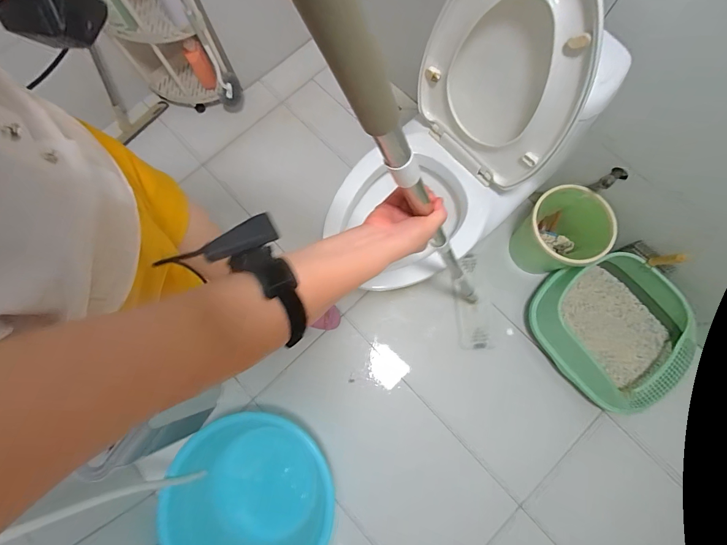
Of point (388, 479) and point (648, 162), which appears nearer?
point (648, 162)

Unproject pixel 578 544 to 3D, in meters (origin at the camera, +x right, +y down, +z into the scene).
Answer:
(0.614, 0.779, 1.014)

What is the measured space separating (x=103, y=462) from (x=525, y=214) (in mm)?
1278

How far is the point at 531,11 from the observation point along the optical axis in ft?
1.794

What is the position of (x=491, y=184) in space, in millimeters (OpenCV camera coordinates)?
(314, -216, 871)

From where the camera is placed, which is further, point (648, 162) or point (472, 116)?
point (648, 162)

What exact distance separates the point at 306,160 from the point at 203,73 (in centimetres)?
43.8

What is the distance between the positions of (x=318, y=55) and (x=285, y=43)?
0.118 m

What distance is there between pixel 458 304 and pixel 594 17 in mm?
804

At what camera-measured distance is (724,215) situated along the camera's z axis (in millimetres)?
825

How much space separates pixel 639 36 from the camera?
716mm

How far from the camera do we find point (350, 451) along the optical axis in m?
1.246

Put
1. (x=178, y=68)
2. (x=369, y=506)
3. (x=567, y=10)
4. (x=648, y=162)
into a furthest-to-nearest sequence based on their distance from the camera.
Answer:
(x=178, y=68), (x=369, y=506), (x=648, y=162), (x=567, y=10)

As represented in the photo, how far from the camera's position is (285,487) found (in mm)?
1039

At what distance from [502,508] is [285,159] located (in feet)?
4.486

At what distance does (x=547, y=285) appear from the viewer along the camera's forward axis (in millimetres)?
1088

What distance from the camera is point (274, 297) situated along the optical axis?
318 mm

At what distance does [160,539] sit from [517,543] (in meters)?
0.981

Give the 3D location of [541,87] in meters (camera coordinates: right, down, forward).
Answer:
(0.305, -0.317, 0.608)

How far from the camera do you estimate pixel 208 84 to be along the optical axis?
1235mm

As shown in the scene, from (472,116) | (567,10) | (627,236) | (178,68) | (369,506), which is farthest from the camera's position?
(178,68)

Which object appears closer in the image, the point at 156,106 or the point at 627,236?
the point at 627,236

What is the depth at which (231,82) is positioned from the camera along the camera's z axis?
3.910 ft
